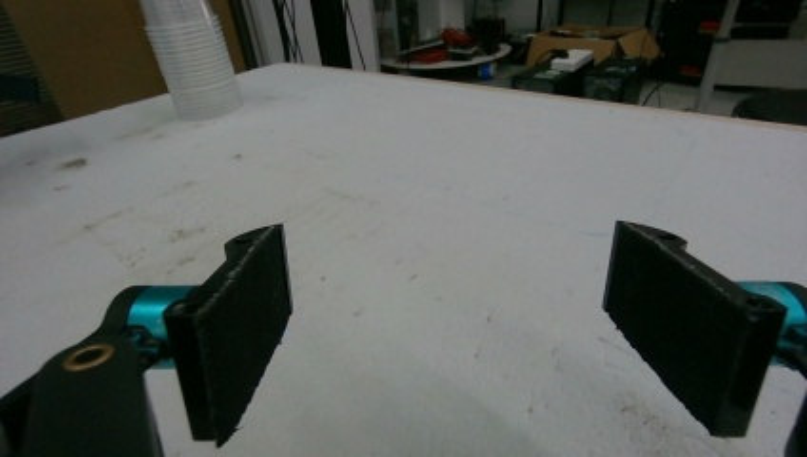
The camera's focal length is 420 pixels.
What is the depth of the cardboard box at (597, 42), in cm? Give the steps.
Physical size: about 65.6 cm
Edge pixels: (531, 46), (656, 40)
Size in the image = sqrt((656 - 531)^2 + (46 - 40)^2) = 125 px
Depth = focal length * physical size / size in the image = 420 * 65.6 / 125 = 220.4 cm
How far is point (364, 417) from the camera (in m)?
0.141
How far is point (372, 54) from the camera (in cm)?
207.2
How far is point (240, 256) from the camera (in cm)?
7.9
